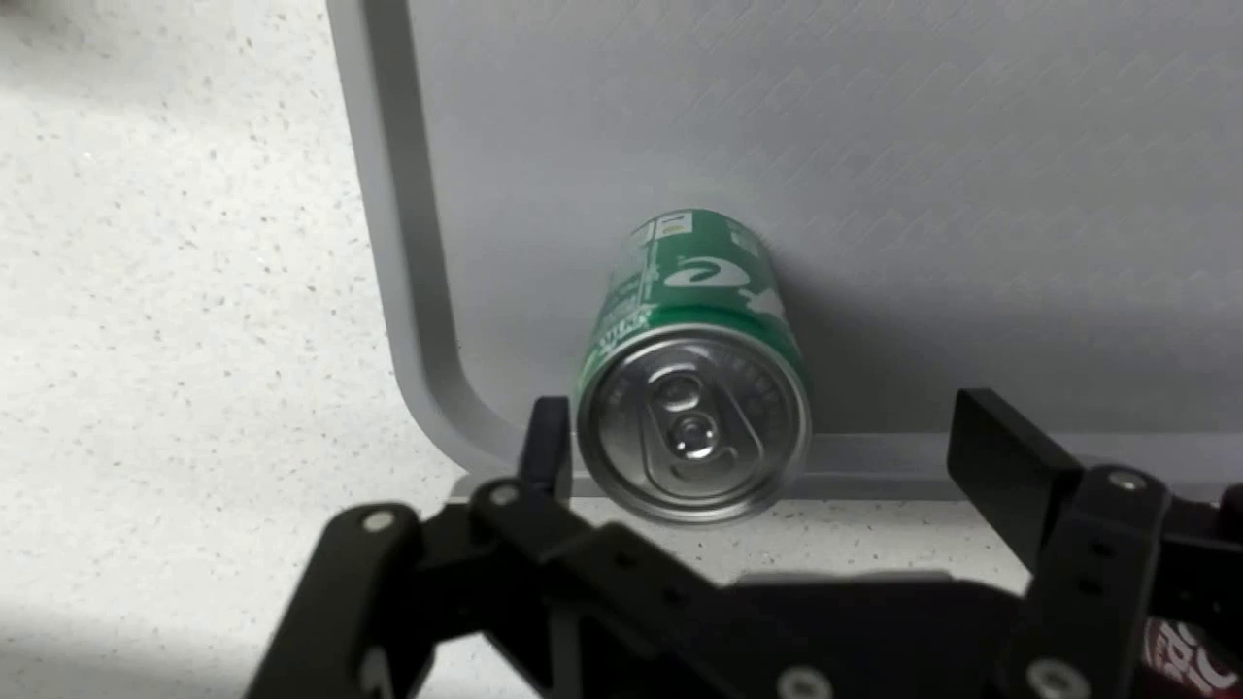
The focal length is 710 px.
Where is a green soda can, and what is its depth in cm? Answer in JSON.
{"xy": [692, 411], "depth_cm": 15.9}
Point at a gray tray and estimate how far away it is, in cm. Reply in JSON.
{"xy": [968, 151], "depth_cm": 23.3}
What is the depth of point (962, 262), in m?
0.247
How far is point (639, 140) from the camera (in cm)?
23.8
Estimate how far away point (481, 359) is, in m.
0.275
